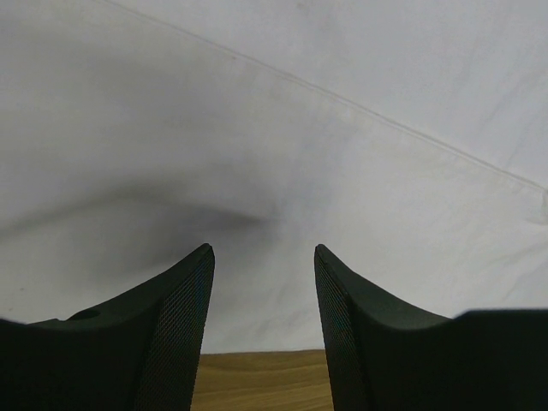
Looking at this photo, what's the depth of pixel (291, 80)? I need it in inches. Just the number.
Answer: 5.9
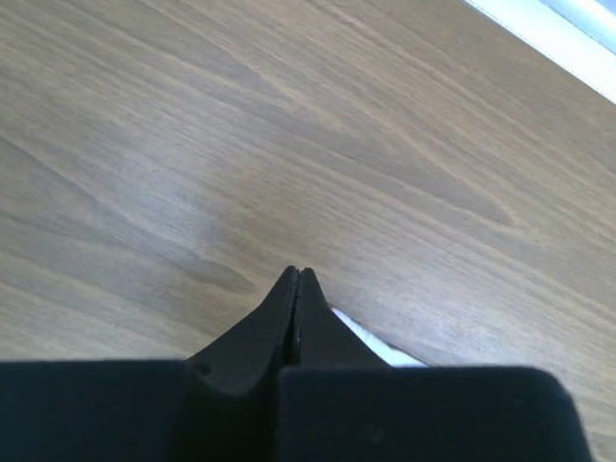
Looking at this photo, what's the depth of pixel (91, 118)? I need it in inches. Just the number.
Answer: 7.3
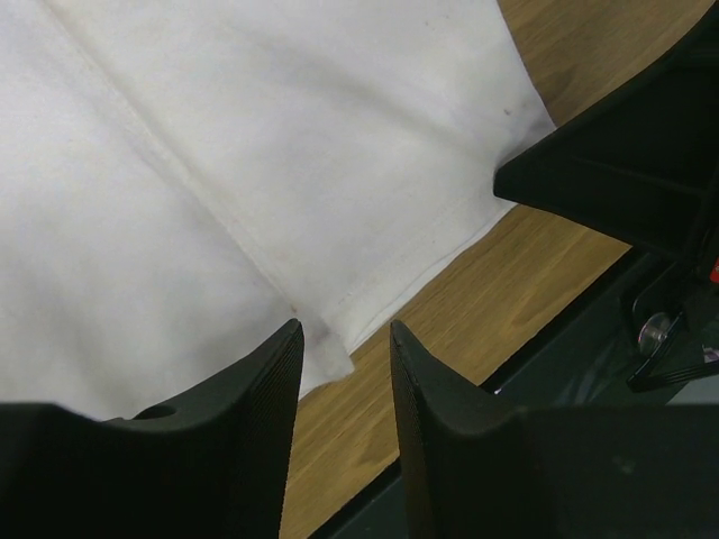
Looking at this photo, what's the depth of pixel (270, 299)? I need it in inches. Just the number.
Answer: 6.8
